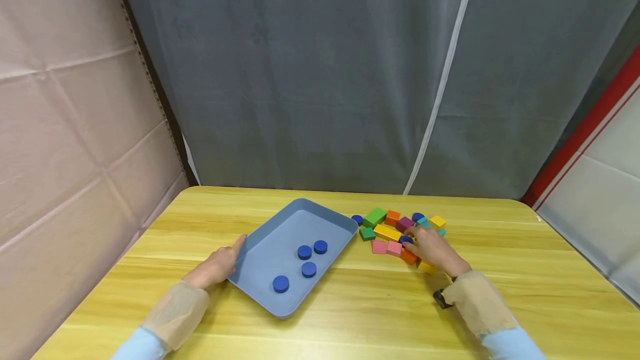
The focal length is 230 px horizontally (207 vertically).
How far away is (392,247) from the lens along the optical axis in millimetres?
514

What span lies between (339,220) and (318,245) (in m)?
0.091

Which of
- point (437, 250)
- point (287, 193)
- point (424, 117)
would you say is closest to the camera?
point (437, 250)

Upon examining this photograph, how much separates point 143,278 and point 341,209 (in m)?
0.448

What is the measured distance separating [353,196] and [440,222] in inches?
9.01

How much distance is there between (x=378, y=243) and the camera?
1.729 feet

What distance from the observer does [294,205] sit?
583mm

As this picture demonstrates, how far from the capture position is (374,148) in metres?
0.590

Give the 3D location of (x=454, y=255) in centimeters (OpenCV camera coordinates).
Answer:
(22.5, 14.4, 39.3)

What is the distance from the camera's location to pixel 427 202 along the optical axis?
64.9 cm

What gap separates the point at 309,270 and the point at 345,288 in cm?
7.7

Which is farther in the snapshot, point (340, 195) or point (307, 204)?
point (340, 195)

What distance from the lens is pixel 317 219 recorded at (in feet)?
1.850

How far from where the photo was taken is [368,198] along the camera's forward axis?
661mm

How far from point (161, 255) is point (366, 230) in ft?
1.495

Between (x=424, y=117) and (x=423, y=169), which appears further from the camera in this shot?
(x=423, y=169)

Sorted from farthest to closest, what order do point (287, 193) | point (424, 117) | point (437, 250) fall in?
point (287, 193)
point (424, 117)
point (437, 250)

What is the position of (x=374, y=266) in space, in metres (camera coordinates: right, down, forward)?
(0.110, 0.200, 0.483)

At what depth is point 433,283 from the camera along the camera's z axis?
17.87 inches

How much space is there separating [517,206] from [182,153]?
1038 mm

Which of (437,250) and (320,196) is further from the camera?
(320,196)

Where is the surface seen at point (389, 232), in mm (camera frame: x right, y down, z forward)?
(159, 139, 543)

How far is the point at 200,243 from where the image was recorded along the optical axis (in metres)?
0.531
